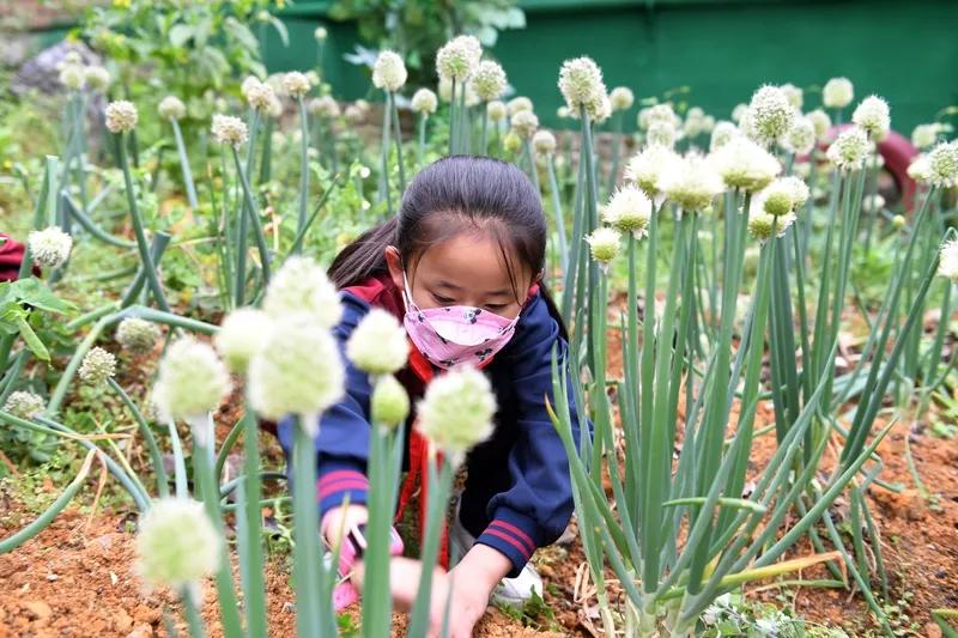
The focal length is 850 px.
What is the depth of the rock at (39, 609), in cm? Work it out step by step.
Edge pixels: (25, 610), (51, 610)
Actual span parallel to the image plane: about 3.3 cm
Span in pixels = 51 - 25 = 26 px
Depth = focal length * actual span / span in pixels = 850 * 3.3 / 26 = 107.9 cm
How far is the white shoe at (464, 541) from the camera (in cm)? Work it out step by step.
Edge pixels: (451, 512), (543, 596)
Actual span parallel to the image plane: about 20.5 cm
Span in pixels = sqrt((543 - 451)^2 + (596 - 512)^2) = 125 px
Depth = focal length * actual span / span in pixels = 850 * 20.5 / 125 = 139.4 cm
